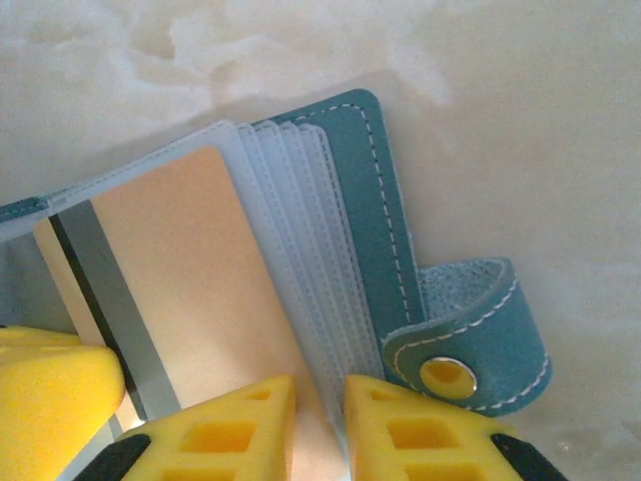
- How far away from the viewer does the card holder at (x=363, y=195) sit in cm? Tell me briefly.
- I'd say 8.5 centimeters.
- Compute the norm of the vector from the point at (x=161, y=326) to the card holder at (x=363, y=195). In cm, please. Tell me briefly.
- Approximately 5.9 centimeters.
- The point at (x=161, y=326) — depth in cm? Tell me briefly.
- Roughly 9.8 centimeters from the viewpoint.
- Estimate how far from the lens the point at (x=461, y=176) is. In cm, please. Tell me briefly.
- Estimated at 8.4 centimeters.
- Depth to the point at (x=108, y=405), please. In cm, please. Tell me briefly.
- That's 9.4 centimeters.
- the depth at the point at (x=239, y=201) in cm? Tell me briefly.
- Its depth is about 8.9 centimeters.
